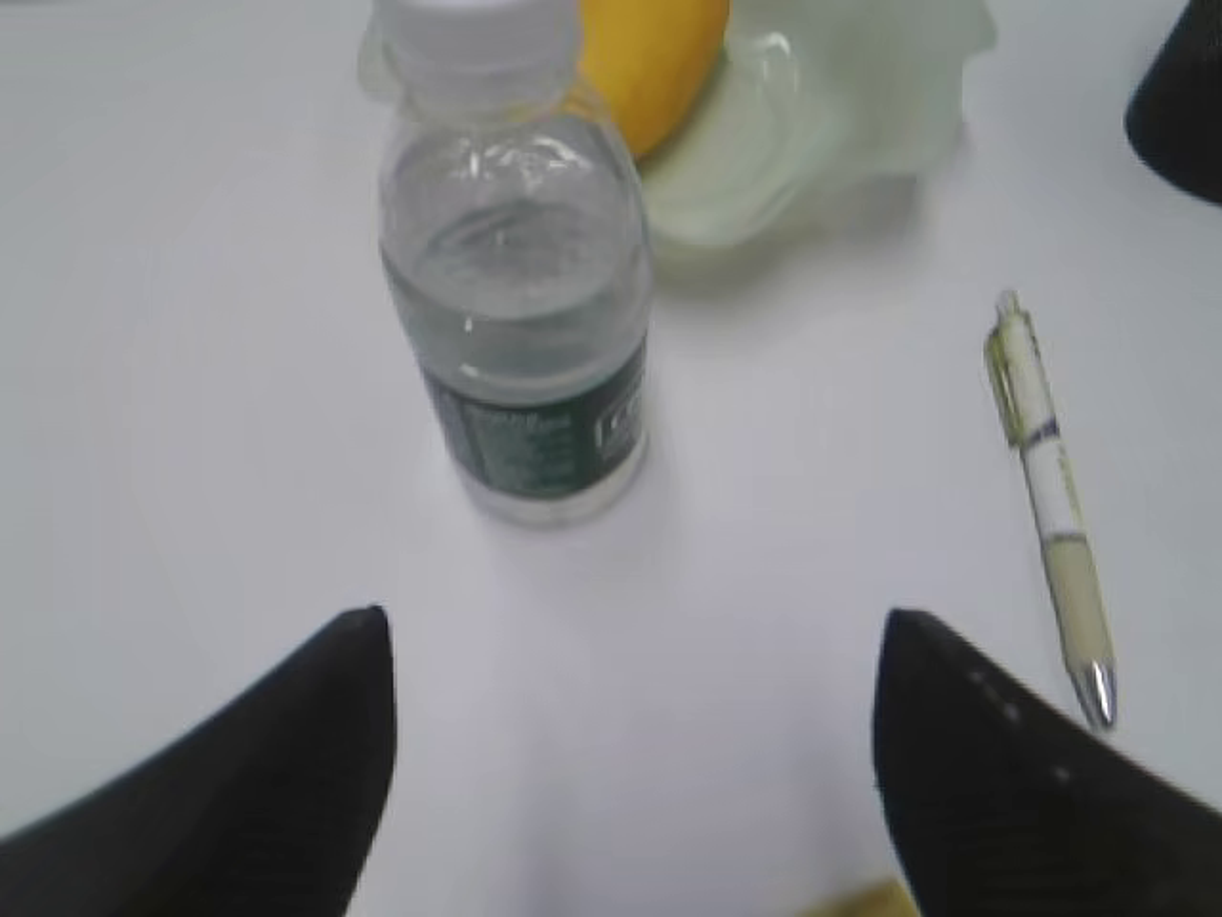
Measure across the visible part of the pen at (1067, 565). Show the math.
Actual size ≈ 14.0 cm
Edges: (998, 301), (1110, 726)
Size in pixels = √((1110 − 998)² + (726 − 301)²) = 440 px
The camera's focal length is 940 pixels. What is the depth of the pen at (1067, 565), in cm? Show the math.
Distance from the camera = focal length × actual size ÷ size in pixels = 940 × 14.0 ÷ 440 = 29.9 cm
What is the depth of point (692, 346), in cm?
31.3
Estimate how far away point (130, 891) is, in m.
0.062
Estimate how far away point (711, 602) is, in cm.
26.7
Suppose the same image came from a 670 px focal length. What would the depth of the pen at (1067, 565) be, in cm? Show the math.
Distance from the camera = focal length × actual size ÷ size in pixels = 670 × 14.0 ÷ 440 = 21.3 cm
